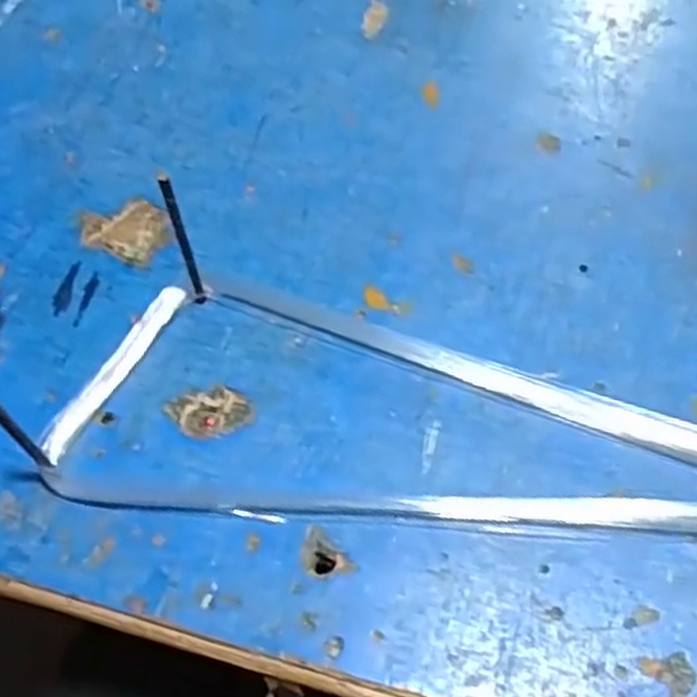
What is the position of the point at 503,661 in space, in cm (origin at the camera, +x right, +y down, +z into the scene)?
(5.1, 10.4, 27.7)

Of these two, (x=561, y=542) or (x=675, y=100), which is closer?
(x=561, y=542)

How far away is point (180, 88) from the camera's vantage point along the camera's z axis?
40.0 centimetres

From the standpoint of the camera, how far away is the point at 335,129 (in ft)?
1.261

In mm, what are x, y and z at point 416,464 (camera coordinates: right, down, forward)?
(25, 43, 311)

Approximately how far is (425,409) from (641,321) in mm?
96

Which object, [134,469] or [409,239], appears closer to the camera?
[134,469]

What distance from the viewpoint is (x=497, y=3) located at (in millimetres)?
422

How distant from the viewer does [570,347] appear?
0.330 m

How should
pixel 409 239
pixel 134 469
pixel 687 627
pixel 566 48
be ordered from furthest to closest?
pixel 566 48
pixel 409 239
pixel 134 469
pixel 687 627

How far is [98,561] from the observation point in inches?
11.71

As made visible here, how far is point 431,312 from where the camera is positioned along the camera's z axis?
338 mm

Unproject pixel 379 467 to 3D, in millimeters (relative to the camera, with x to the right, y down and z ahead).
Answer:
(12, 44, 311)

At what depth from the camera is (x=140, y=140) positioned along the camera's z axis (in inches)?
15.19

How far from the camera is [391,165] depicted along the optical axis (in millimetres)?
374

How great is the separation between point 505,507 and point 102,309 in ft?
0.585

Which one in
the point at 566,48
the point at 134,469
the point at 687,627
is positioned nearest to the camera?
the point at 687,627

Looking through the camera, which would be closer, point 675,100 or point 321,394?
point 321,394

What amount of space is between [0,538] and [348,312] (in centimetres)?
15.2

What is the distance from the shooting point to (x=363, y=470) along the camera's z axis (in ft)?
1.019

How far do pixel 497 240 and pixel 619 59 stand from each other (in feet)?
0.420

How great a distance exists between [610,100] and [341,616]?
26.4 centimetres

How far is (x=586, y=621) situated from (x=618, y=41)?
281 mm
